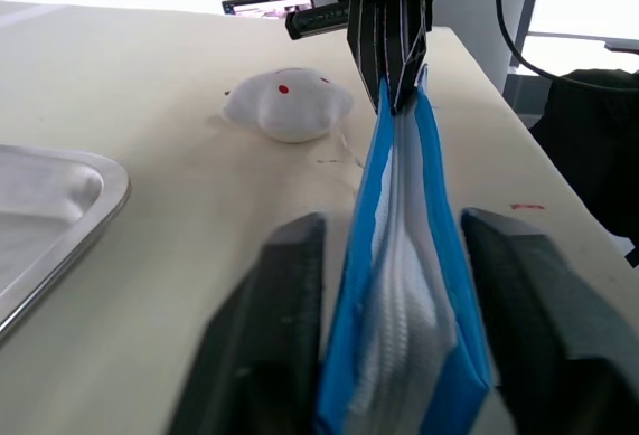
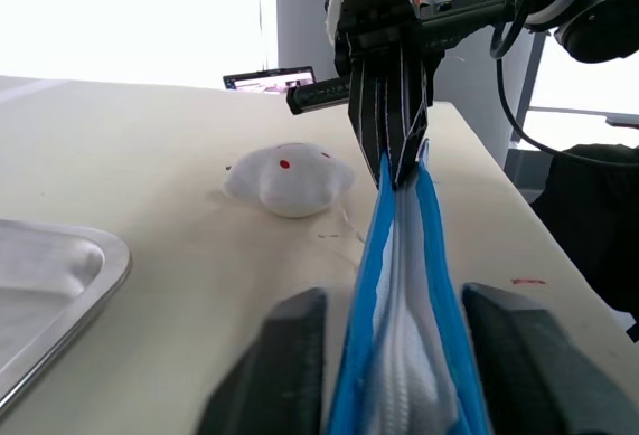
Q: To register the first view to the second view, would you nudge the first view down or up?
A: Down.
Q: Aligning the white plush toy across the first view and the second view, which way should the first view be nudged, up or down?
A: Down.
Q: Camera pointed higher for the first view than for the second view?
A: No.
